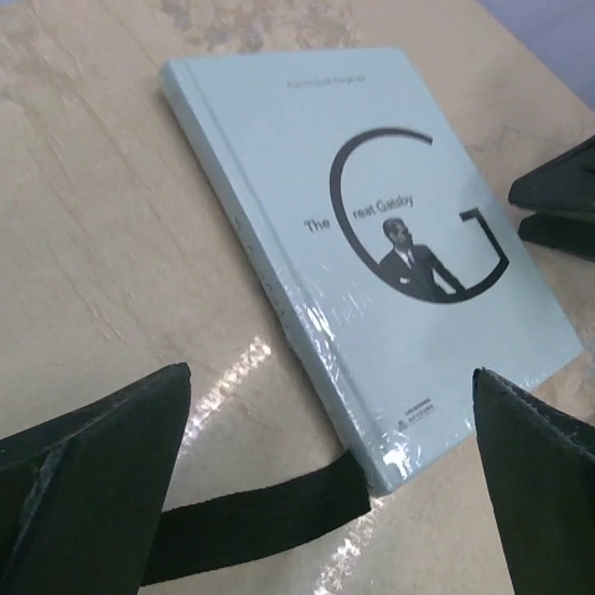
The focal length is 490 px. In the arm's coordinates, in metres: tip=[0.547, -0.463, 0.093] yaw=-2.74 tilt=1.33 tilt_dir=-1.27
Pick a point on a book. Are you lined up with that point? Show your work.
Book: pixel (402, 282)
Spot straight below the gripper: (278, 423)
Gap right in the picture ≈ 0.050 m
Gap up in the picture ≈ 0.067 m
Picture right, in the arm's axes = (cos(yaw), sin(yaw)) = (cos(-2.74), sin(-2.74)) = (-0.920, -0.391)
Picture up, in the arm's axes = (-sin(yaw), cos(yaw)) = (0.391, -0.920)
Move = gap right × picture right + gap up × picture up = 0.050 × (-0.920, -0.391) + 0.067 × (0.391, -0.920) = (-0.020, -0.081) m
Goal = tip + move = (0.547, -0.463) + (-0.020, -0.081) = (0.527, -0.544) m
Distance to move = √((-0.020)² + (-0.081)²) = 0.083 m
Lined up (within 0.02 m)? 0.083 ≥ 0.02, so no
